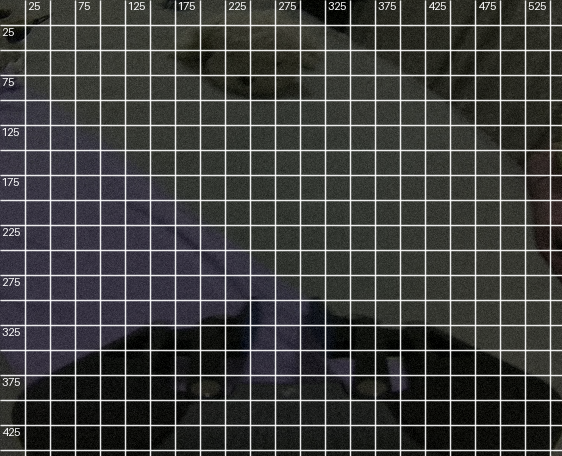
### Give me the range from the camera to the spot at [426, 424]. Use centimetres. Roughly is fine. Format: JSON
{"value_cm": 4}

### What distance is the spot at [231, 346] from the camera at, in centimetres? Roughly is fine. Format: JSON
{"value_cm": 9}

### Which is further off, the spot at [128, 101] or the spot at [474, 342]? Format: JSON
{"value": "spot at [128, 101]"}

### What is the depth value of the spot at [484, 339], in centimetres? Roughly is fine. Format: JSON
{"value_cm": 20}

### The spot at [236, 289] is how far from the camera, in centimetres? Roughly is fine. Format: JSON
{"value_cm": 16}

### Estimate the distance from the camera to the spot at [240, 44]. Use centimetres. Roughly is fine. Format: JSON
{"value_cm": 30}

